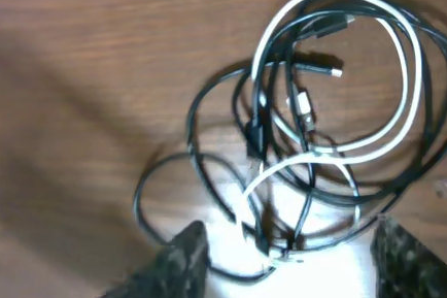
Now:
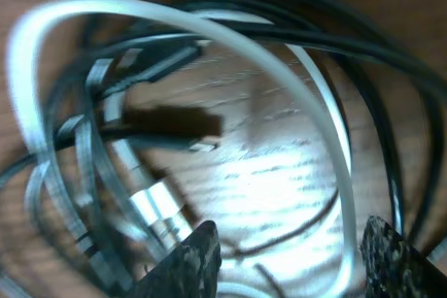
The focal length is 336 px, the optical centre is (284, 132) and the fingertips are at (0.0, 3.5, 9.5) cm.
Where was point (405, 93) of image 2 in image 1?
[438, 58]
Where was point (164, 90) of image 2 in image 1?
[318, 43]
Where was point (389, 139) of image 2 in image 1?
[428, 83]
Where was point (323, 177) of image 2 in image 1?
[390, 101]
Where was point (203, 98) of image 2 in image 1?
[336, 50]
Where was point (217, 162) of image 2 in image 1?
[336, 87]
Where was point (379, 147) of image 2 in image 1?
[423, 87]
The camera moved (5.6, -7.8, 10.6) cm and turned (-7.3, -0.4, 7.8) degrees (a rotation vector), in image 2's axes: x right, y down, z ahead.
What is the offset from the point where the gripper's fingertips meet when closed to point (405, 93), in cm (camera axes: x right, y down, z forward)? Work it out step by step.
In image 1: (438, 58)
Lens distortion: small
Without the rotation = (438, 58) rotated by (7.3, 0.4, -7.8) degrees = (432, -10)
Parallax in y = -10 − 93 = -103 px
Pixels from centre = -10 − 132 = -142 px
Depth = (focal length × move down − pixels from centre × move ahead) / parallax = (336 × (-7.8) − (-142) × 10.6) / (-103) = (-2620.8 − (-1505.2)) / (-103) = -1115.6 / (-103) = 10.8 cm
Right of the camera = (x − centre x) × depth / focal length = (405 − 284) × 10.8 / 336 = 3.9 cm
Down from the camera = (y − centre y) × depth / focal length = (93 − 132) × 10.8 / 336 = -1.3 cm
Offset = (right, down, depth) − fingertips = (3.9, -1.3, 10.8) − (0.0, 3.5, 9.5) = (3.9, -4.8, 1.3) cm
Between the fingers? no
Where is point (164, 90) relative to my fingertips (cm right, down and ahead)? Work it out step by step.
In image 1: (318, 43)
Lens distortion: small
Without the rotation = (318, 43) rotated by (7.3, 0.4, -7.8) degrees = (306, -9)
Parallax in x = 306 − 164 = 142 px
Pixels from centre = 306 − 284 = 22 px
Depth = (focal length × move right − pixels from centre × move ahead) / parallax = (336 × 5.6 − 22 × 10.6) / 142 = (1881.6 − 233.2) / 142 = 1648.4 / 142 = 11.6 cm
Right of the camera = (x − centre x) × depth / focal length = (164 − 284) × 11.6 / 336 = -4.1 cm
Down from the camera = (y − centre y) × depth / focal length = (90 − 132) × 11.6 / 336 = -1.4 cm
Offset = (right, down, depth) − fingertips = (-4.1, -1.4, 11.6) − (0.0, 3.5, 9.5) = (-4.1, -4.9, 2.1) cm
Between the fingers? no
